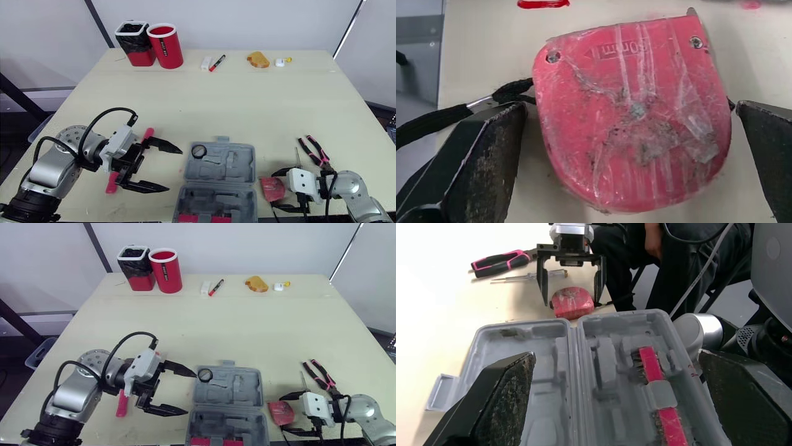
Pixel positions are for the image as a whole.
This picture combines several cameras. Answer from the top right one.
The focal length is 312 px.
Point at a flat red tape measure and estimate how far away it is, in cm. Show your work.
Location: (631, 133)
Endpoints: (616, 25), (654, 209)
Apparent size = √((654 - 616)² + (209 - 25)²) = 188 px
Actual size ≈ 5.4 cm
Distance = focal length × actual size / apparent size = 312 × 5.4 / 188 = 9.0 cm
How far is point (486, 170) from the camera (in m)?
0.070
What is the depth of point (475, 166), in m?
0.065
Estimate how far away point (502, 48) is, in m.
0.108
